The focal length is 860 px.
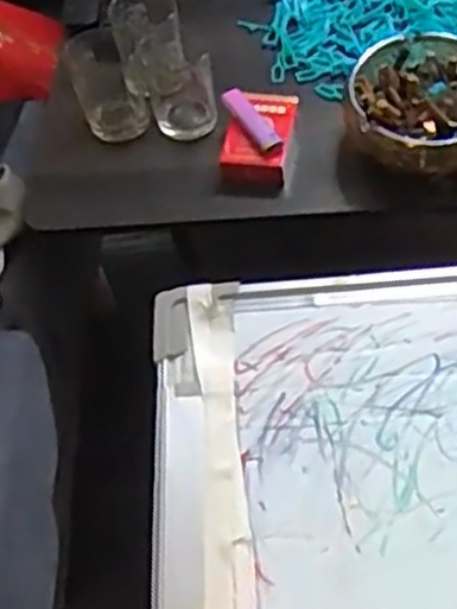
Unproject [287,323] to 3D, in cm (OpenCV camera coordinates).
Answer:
(3.6, 1.1, 51.8)

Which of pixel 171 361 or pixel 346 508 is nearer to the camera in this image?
pixel 346 508

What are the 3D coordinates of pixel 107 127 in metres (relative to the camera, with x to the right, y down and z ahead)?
(-0.113, -0.166, 0.807)

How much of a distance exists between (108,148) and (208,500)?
44.3 centimetres

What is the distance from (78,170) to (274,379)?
0.390 m

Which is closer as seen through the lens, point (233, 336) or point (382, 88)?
point (233, 336)

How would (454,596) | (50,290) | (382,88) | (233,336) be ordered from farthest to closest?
1. (50,290)
2. (382,88)
3. (233,336)
4. (454,596)

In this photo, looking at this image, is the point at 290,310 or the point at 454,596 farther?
the point at 290,310

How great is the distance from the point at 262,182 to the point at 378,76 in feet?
0.455

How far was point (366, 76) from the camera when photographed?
2.398 feet

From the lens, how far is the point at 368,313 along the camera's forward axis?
517 millimetres

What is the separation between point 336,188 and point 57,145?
0.908ft

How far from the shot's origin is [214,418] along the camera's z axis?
0.483m

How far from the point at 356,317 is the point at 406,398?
6.0 centimetres

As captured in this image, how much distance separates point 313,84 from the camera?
0.809 m

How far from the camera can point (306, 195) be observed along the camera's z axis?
74.6cm

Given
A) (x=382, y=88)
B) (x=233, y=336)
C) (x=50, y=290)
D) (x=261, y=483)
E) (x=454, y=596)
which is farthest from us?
(x=50, y=290)

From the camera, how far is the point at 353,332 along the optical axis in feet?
1.675

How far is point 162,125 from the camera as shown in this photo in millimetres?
794

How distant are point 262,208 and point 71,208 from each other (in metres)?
0.175

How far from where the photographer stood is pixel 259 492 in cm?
46.7

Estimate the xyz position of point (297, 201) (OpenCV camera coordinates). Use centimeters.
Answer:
(6.1, -9.1, 74.5)

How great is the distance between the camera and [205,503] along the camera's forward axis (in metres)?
0.455
